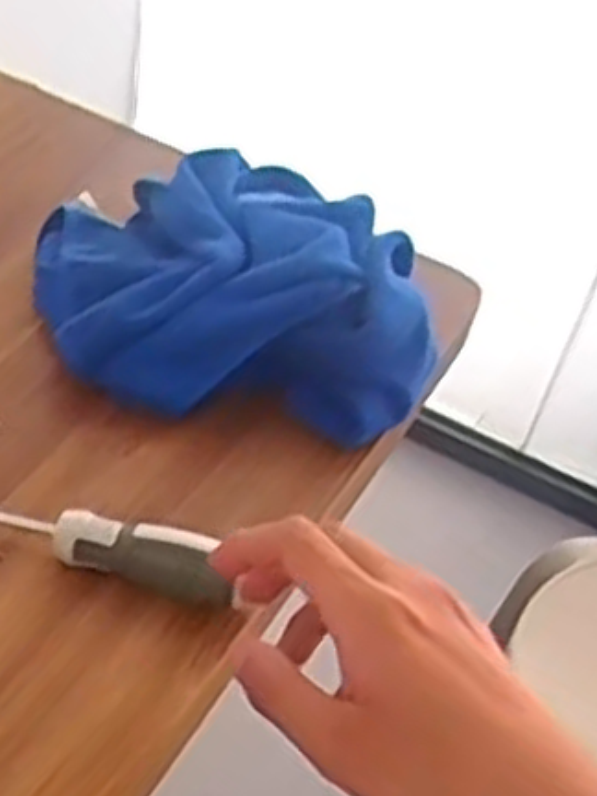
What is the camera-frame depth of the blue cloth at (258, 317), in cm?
63.8
